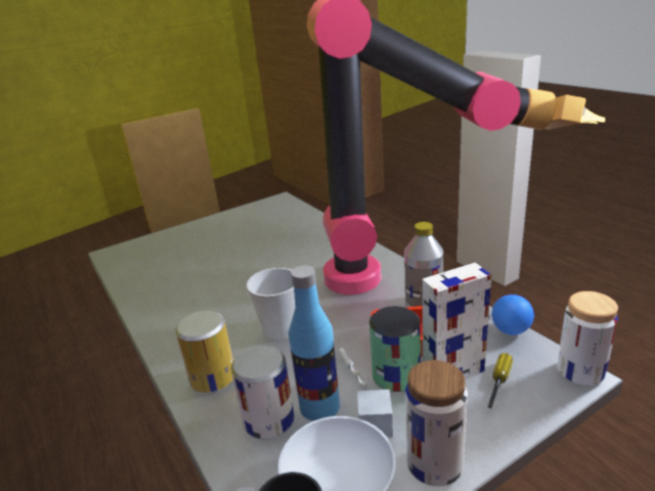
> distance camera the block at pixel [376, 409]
68.6 cm.
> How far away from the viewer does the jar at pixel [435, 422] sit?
About 57.2 cm from the camera.
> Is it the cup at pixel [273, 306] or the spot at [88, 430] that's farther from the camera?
I think the spot at [88, 430].
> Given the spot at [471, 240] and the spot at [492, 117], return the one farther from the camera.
It would be the spot at [471, 240].
